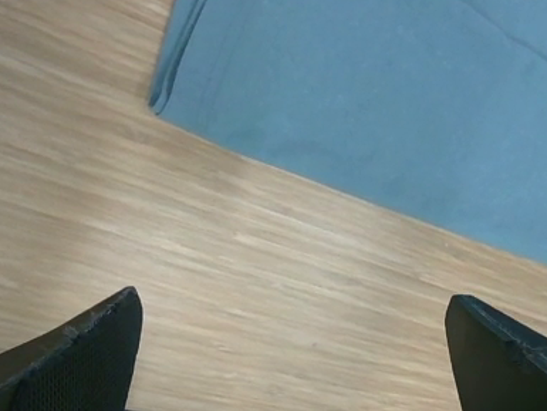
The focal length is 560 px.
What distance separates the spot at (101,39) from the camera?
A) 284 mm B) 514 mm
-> A)
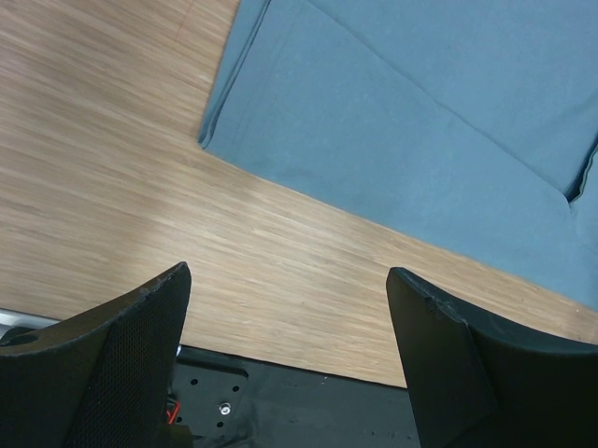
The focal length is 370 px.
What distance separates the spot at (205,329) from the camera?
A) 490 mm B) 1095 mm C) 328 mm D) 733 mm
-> C)
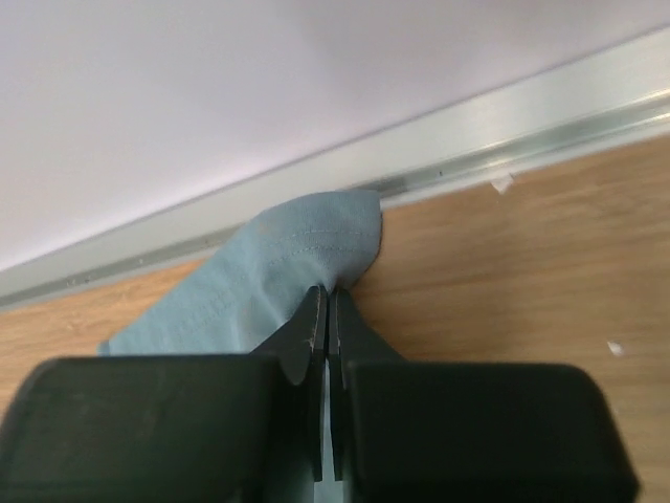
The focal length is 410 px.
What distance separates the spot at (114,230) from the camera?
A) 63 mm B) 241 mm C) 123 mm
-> B)
